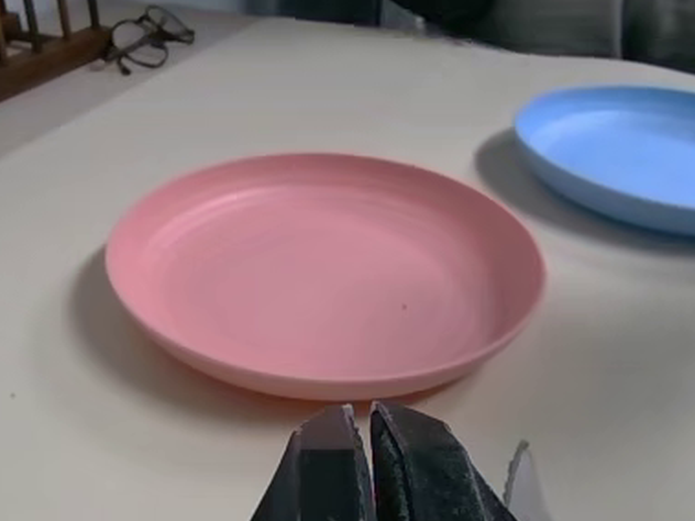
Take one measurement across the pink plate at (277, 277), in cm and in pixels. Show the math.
True size ≈ 18.3 cm
Opposite edges: (110, 277), (543, 277)
Apparent size = 543 − 110 = 433 px
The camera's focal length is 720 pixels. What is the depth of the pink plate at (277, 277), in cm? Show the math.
Distance = focal length × true size / apparent size = 720 × 18.3 / 433 = 30.4 cm
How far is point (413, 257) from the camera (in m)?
0.349
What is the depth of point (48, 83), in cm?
56.1
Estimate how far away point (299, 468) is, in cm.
7.6
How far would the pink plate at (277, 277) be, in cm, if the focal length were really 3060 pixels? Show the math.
Distance = focal length × true size / apparent size = 3060 × 18.3 / 433 = 129.3 cm
